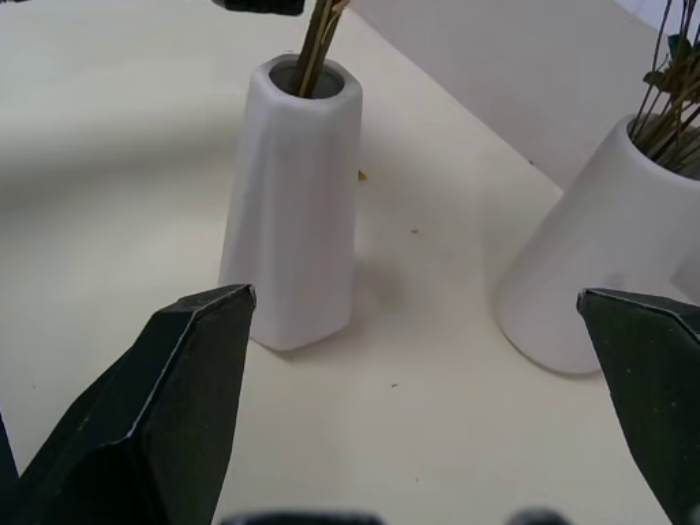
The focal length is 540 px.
- camera depth of the surface at (299,176): 22.7 centimetres
- depth to the surface at (86,412): 6.3 centimetres
- viewer distance to the surface at (676,387): 7.4 centimetres
